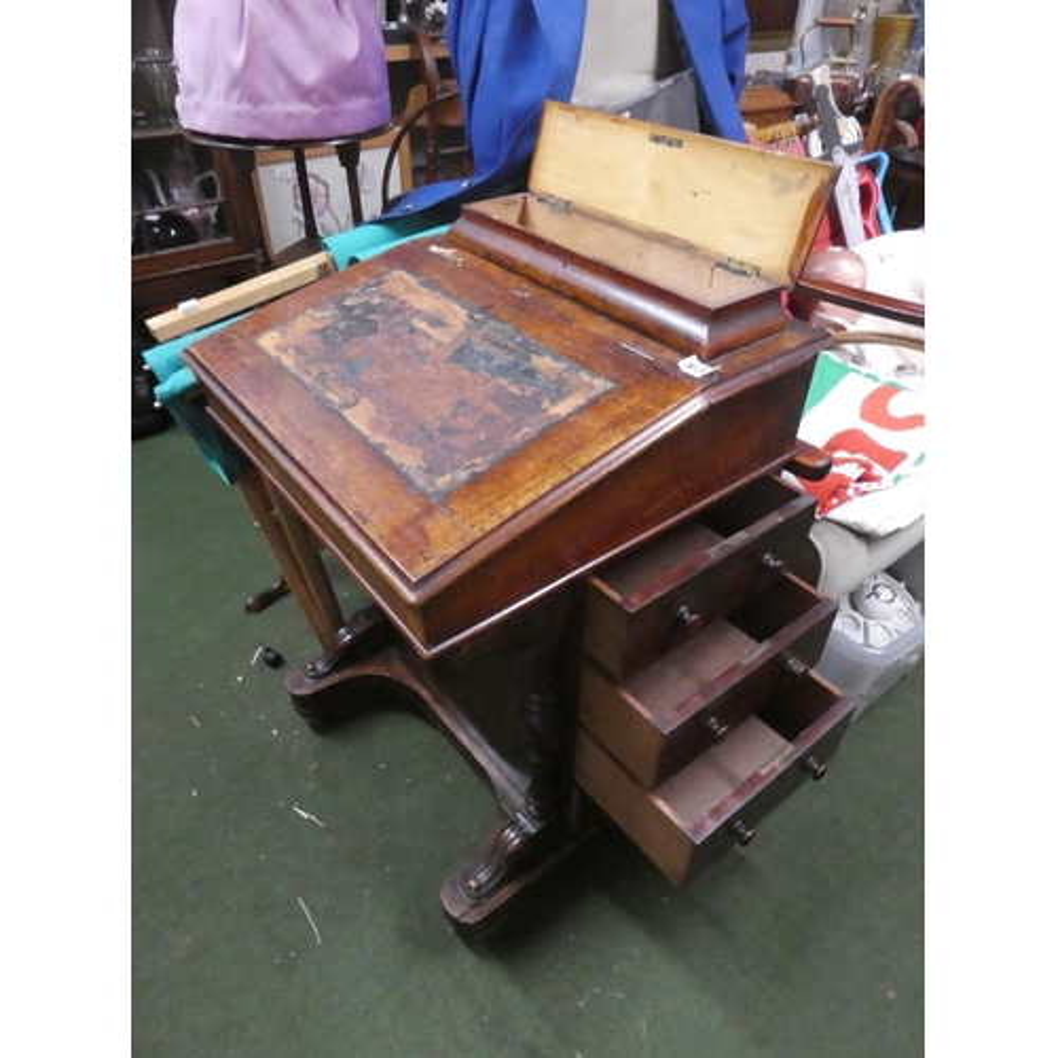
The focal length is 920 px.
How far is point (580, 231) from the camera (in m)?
1.345
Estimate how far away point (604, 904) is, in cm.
156.4
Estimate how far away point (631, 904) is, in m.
1.564
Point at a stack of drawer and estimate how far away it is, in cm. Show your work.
Location: (705, 680)
Opposite edges: (663, 870), (756, 481)
Apparent span = sqrt((756 - 663)**2 + (870 - 481)**2) = 400 px
Actual span ~ 54.3 cm
Depth = focal length * actual span / apparent span = 920 * 54.3 / 400 = 124.9 cm
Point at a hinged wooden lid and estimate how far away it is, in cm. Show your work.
Location: (686, 187)
Opposite edges: (538, 142), (817, 225)
Apparent span = sqrt((817 - 538)**2 + (225 - 142)**2) = 291 px
Actual span ~ 39.8 cm
Depth = focal length * actual span / apparent span = 920 * 39.8 / 291 = 125.8 cm
